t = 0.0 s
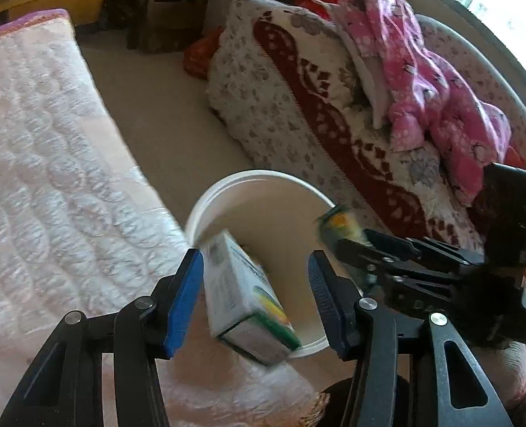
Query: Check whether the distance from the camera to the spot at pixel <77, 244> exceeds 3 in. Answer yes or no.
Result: Yes
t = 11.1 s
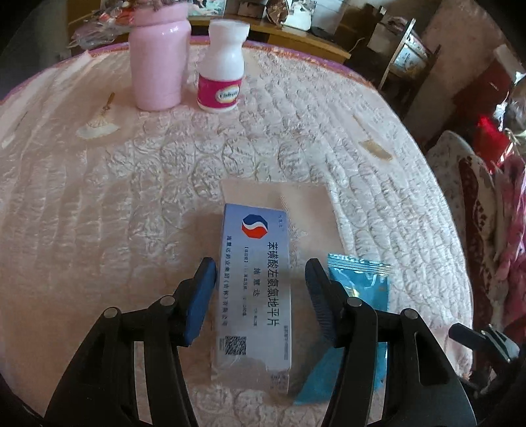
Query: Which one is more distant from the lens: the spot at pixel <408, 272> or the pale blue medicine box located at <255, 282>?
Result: The spot at pixel <408, 272> is farther.
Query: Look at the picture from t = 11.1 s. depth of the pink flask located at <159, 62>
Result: It's about 5.5 in away.
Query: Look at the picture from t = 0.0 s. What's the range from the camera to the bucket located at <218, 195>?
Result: Depth: 13.1 in.
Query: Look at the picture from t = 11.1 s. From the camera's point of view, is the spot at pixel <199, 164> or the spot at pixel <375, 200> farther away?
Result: I think the spot at pixel <375, 200>.
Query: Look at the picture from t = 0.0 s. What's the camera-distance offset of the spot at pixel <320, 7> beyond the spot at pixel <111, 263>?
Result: It's 18.1 in deeper.
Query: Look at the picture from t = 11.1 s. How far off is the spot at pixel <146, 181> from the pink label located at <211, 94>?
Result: approx 4.6 in
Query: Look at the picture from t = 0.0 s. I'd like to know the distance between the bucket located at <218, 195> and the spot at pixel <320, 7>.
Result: 30.0 in
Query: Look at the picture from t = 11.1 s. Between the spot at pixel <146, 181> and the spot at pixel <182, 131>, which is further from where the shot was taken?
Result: It's the spot at pixel <182, 131>.
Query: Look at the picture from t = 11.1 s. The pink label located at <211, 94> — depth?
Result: Looks like 7.3 in.
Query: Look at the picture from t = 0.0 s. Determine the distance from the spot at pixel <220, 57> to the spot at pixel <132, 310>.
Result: Roughly 35.7 in in a straight line.
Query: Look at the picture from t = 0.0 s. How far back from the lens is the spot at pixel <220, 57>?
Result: It's about 29.8 in away.
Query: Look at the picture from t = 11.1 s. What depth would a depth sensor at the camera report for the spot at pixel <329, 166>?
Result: The spot at pixel <329, 166> sits about 8.4 in away.
